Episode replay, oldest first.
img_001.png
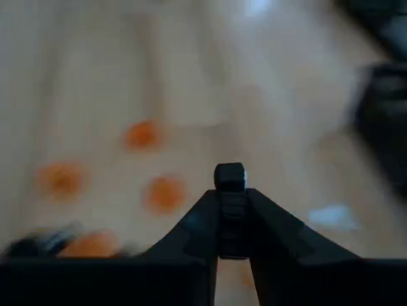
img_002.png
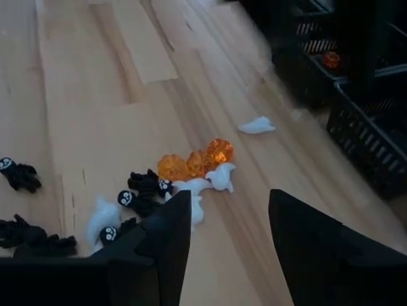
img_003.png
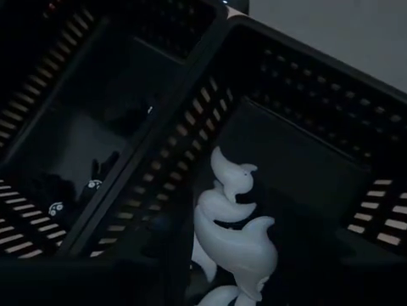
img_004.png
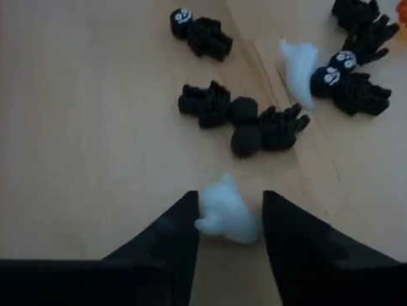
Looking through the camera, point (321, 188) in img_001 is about twenty centimetres away.
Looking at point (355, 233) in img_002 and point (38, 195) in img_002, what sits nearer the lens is point (355, 233) in img_002.
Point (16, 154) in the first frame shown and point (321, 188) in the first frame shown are twenty-one centimetres apart.
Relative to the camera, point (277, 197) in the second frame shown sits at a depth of ten centimetres.
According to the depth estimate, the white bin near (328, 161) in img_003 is fifteen centimetres from the camera.
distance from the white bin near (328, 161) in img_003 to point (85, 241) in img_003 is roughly thirteen centimetres
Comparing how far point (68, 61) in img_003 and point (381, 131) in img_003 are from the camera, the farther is point (68, 61) in img_003.
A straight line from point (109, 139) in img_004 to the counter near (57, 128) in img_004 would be two centimetres long.
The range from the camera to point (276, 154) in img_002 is twenty-six centimetres.
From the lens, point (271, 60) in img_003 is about thirteen centimetres away.
